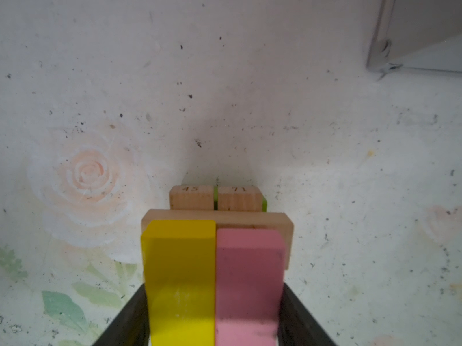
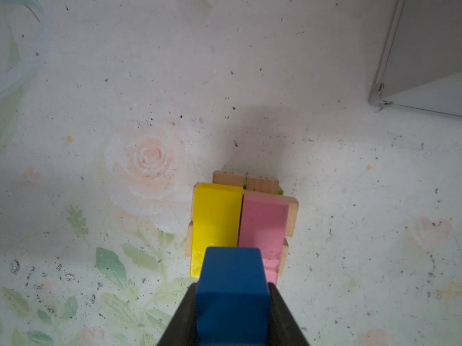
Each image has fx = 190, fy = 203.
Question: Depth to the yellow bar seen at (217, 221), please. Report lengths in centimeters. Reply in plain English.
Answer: Along the camera's viewing axis, the yellow bar seen at (217, 221) is 12.2 cm out.

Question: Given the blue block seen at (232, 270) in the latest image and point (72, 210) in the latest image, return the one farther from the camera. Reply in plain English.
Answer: Measured from the camera, the farther of the blue block seen at (232, 270) in the latest image and point (72, 210) in the latest image is point (72, 210) in the latest image.

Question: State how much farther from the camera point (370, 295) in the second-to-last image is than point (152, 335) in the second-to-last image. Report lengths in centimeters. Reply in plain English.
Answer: How much farther point (370, 295) in the second-to-last image is than point (152, 335) in the second-to-last image from the camera: 9.6 cm.

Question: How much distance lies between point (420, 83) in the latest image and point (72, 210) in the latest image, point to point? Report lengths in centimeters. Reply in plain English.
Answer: Point (72, 210) in the latest image lies at a distance from point (420, 83) in the latest image of about 32.1 cm.

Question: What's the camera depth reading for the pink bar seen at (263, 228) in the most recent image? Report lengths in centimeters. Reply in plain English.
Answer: The camera depth at the pink bar seen at (263, 228) in the most recent image is 12.1 cm.

